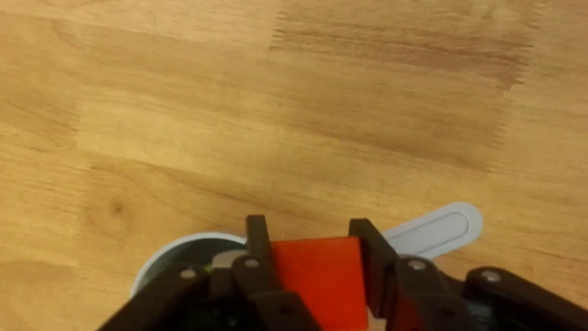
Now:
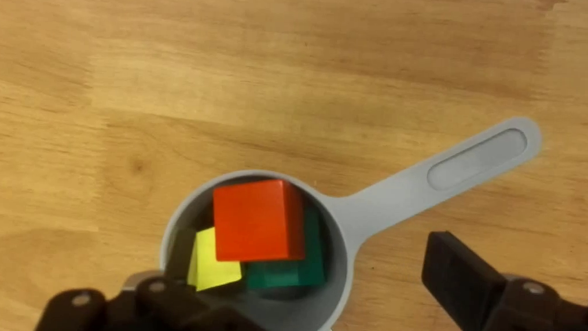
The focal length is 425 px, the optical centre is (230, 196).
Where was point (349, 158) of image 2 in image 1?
[316, 214]
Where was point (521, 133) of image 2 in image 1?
[464, 216]
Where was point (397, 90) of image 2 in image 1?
[363, 154]
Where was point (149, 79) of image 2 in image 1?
[132, 127]
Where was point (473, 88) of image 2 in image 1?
[434, 157]
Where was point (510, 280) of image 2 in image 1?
on the gripper
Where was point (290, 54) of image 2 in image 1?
[265, 113]
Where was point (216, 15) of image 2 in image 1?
[197, 71]
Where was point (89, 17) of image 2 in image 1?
[79, 65]
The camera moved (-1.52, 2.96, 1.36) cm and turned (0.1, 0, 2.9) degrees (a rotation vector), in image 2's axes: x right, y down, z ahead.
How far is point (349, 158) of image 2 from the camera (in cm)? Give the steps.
Same point in image 1: (316, 214)
Lens distortion: small
With the camera's turn undone = (316, 214) rotated by (-0.1, 0, -2.9) degrees = (317, 210)
Disparity in y = 210 − 158 = 52 px
Pixels from centre = 210 − 196 = 14 px
Depth = (focal length × move down − pixels from centre × move ahead) / disparity = (425 × 2.96 − 14 × 1.36) / 52 = (1258 − 19.04) / 52 = 1238.96 / 52 = 23.8 cm
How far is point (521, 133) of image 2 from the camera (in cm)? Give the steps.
Same point in image 1: (464, 216)
Lens distortion: small
With the camera's turn undone = (464, 216) rotated by (-0.1, 0, -2.9) degrees = (465, 205)
Disparity in y = 205 − 133 = 72 px
Pixels from centre = 205 − 196 = 9 px
Depth = (focal length × move down − pixels from centre × move ahead) / disparity = (425 × 2.96 − 9 × 1.36) / 72 = (1258 − 12.24) / 72 = 1245.76 / 72 = 17.3 cm
